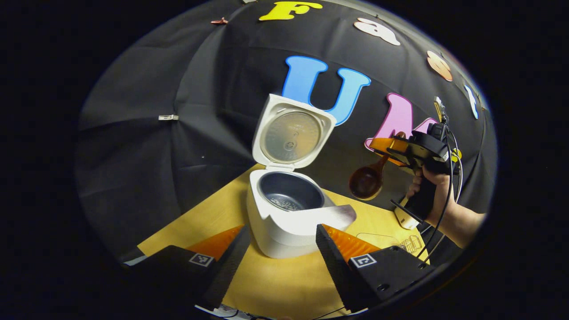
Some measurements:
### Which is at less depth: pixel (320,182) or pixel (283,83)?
Pixel (283,83)

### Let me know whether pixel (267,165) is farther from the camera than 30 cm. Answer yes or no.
Yes

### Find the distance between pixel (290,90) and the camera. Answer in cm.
49.6 cm

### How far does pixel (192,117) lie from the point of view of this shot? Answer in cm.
55.9 cm

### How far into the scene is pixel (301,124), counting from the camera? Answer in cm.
41.4 cm

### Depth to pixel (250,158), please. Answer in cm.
80.0 cm

